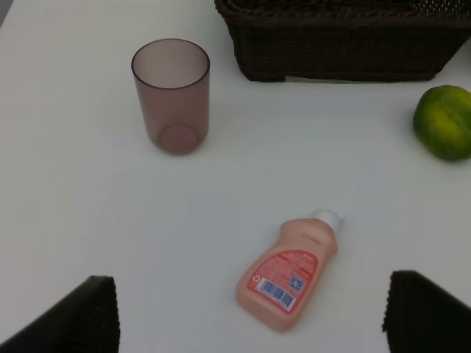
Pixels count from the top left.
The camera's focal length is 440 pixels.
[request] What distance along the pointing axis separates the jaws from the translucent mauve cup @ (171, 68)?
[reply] Approx. 34.3 centimetres
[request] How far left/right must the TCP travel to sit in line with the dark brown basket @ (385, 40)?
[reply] Right: 15.2 centimetres
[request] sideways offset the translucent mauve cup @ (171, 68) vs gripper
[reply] Left: 6.8 centimetres
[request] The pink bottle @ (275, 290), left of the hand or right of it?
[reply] Right
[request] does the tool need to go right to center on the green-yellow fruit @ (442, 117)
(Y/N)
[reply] Y
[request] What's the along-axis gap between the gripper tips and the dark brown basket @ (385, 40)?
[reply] Approx. 38.9 centimetres
